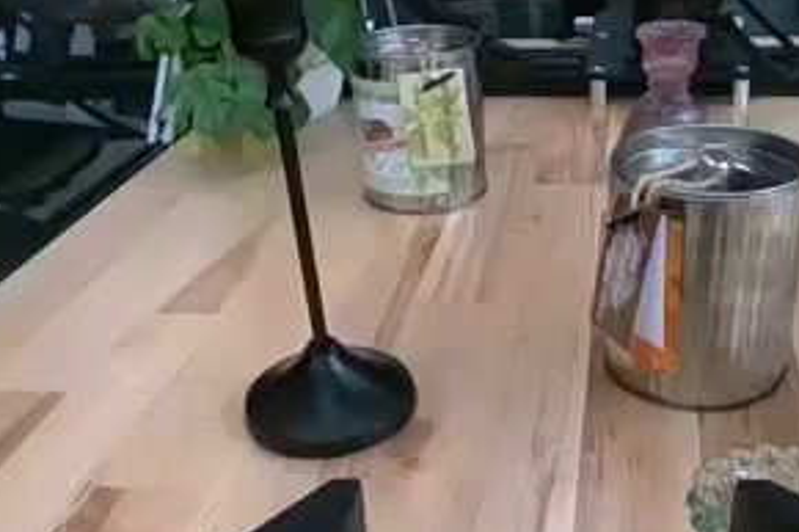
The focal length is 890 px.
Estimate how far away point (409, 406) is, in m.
0.358
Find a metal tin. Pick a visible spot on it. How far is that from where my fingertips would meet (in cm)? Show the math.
Where the fingertips would meet: pixel (566, 514), depth ~ 10.9 cm
Metal tin: pixel (748, 216), depth ~ 31.2 cm
Forward = object depth - fingertip depth = 31.2 - 10.9 = 20.3 cm
Right of the fingertips ~ 8.3 cm
Down from the fingertips ~ -7.0 cm
Straight-line distance = sqrt(forward**2 + right**2 + down**2) = sqrt(20.3**2 + 8.3**2 + (-7.0)**2) = 23.0 cm
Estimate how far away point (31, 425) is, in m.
0.367
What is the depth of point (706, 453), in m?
0.333
